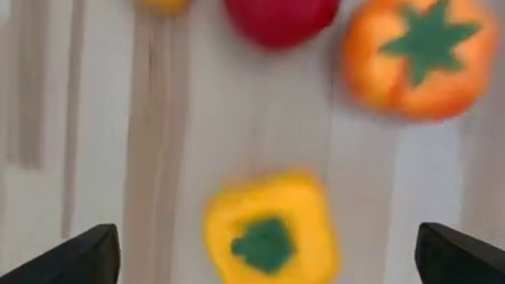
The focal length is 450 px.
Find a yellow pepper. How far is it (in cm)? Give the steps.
Location: (271, 240)
Endpoints: (215, 262), (331, 227)
Size in the image = sqrt((331 - 215)^2 + (262 - 227)^2) = 121 px
Actual size ≈ 6.1 cm
Distance = focal length * actual size / size in the image = 450 * 6.1 / 121 = 22.7 cm
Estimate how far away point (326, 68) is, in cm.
28.5
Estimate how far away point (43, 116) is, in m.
0.305
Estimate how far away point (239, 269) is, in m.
0.223
